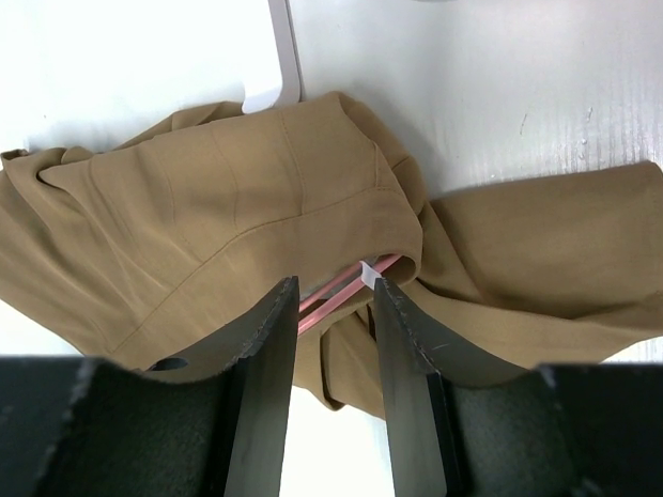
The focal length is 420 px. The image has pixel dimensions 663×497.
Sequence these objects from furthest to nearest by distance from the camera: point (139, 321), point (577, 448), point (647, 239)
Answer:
point (139, 321) → point (647, 239) → point (577, 448)

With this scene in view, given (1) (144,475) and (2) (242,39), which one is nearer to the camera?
(1) (144,475)

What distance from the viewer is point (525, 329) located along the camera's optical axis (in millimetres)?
222

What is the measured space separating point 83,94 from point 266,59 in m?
0.182

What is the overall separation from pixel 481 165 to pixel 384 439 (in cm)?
20.9

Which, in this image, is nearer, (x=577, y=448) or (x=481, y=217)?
(x=577, y=448)

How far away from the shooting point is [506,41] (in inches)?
8.25

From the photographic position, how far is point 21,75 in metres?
0.358

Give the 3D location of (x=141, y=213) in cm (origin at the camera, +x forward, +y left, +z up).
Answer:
(26.1, 11.8, 2.2)

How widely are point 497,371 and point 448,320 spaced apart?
0.168 m

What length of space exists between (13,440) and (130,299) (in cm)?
29.1

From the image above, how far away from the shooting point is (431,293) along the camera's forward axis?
9.12 inches

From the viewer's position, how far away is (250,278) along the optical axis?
0.222 metres

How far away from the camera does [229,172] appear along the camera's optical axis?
23.4cm

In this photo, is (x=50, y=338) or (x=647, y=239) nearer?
(x=647, y=239)

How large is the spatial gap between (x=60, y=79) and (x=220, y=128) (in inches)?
8.01

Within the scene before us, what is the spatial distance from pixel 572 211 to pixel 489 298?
61 mm

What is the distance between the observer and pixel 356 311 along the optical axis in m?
0.263

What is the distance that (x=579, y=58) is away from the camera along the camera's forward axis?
0.199 meters

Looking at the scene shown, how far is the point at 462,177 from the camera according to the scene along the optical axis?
0.772 feet

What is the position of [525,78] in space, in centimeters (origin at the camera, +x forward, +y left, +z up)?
(21.0, -9.9, 8.6)

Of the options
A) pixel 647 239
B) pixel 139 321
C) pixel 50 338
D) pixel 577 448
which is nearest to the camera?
pixel 577 448

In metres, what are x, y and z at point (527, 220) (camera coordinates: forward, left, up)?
(0.215, -0.102, 0.014)
